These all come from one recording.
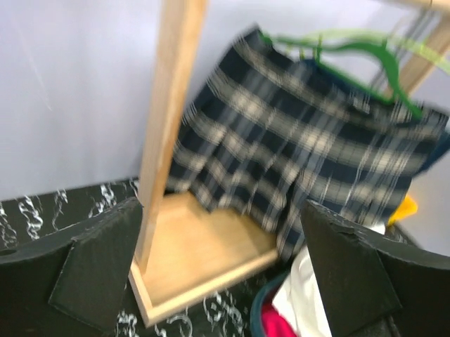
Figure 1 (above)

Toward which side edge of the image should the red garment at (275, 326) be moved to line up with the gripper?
Left
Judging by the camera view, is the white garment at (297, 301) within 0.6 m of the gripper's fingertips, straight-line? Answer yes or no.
Yes
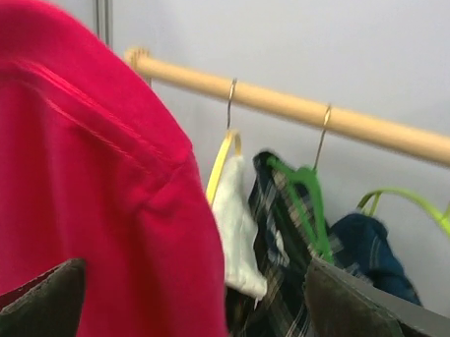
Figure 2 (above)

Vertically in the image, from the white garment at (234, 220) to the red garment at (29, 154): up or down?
Up
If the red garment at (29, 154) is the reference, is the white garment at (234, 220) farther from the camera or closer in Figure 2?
Farther
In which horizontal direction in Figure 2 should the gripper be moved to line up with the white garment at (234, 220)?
Right
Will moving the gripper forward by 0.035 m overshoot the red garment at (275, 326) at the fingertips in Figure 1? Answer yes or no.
Yes
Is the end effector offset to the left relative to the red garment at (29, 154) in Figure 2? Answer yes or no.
No
